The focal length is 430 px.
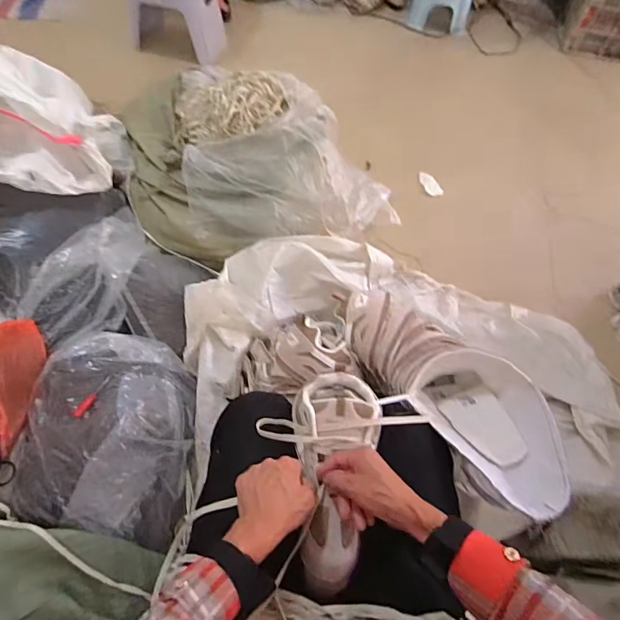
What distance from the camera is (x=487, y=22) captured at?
194.1 centimetres

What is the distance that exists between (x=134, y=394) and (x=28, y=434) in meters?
0.221

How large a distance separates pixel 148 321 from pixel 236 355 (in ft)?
0.751

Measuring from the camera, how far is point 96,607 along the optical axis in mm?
611

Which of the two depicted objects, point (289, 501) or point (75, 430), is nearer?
point (289, 501)

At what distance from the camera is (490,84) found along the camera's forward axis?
6.384 ft

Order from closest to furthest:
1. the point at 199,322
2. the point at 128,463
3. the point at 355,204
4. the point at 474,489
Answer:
the point at 474,489, the point at 128,463, the point at 199,322, the point at 355,204

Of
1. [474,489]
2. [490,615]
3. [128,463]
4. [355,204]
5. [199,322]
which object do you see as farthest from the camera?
[355,204]

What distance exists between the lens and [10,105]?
37.66 inches

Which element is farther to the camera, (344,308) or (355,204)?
(355,204)

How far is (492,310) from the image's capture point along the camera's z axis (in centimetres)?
110.3

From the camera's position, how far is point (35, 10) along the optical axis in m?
1.816

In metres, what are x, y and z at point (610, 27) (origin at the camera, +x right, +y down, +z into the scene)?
(1.231, -1.167, 1.821)

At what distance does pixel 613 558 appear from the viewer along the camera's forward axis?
814mm

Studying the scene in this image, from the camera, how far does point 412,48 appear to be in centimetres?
202.9

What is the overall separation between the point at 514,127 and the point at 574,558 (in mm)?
1762

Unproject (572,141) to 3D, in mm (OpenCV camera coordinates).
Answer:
(1026, -665, 1736)

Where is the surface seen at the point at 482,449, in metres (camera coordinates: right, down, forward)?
(0.236, 0.193, 0.606)

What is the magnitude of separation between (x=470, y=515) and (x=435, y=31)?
6.444 feet

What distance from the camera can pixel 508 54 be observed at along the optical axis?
1.915 metres

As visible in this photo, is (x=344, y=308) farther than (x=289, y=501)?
Yes

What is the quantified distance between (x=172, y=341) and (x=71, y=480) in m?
0.340

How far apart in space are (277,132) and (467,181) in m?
1.493
